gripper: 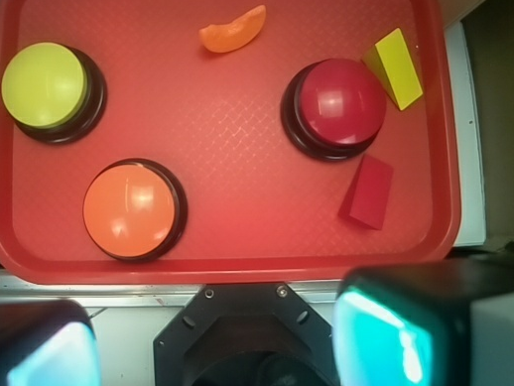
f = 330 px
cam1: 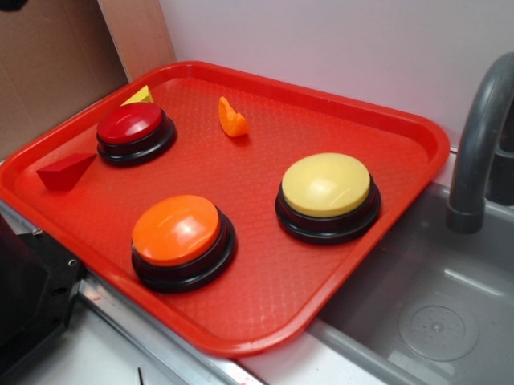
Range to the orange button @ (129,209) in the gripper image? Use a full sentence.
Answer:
Along the camera's viewing axis, the orange button @ (129,209) in the gripper image is 23.7 centimetres out.
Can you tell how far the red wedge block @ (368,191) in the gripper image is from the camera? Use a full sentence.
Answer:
Measured from the camera, the red wedge block @ (368,191) in the gripper image is 29.2 centimetres away.
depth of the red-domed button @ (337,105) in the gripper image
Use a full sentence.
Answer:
The image puts the red-domed button @ (337,105) in the gripper image at a depth of 26.8 centimetres.
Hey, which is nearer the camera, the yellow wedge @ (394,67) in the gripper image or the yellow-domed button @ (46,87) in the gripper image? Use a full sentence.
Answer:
Of the yellow wedge @ (394,67) in the gripper image and the yellow-domed button @ (46,87) in the gripper image, the lower depth value goes to the yellow-domed button.
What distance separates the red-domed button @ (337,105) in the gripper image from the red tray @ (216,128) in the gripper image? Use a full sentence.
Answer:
The Euclidean distance from the red-domed button @ (337,105) in the gripper image to the red tray @ (216,128) in the gripper image measures 10.3 centimetres.
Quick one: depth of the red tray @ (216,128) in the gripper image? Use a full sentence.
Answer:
The red tray @ (216,128) in the gripper image is at a depth of 29.0 centimetres.
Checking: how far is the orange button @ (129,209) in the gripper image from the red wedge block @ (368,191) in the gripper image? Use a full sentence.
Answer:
The red wedge block @ (368,191) in the gripper image lies at a distance from the orange button @ (129,209) in the gripper image of about 19.9 centimetres.
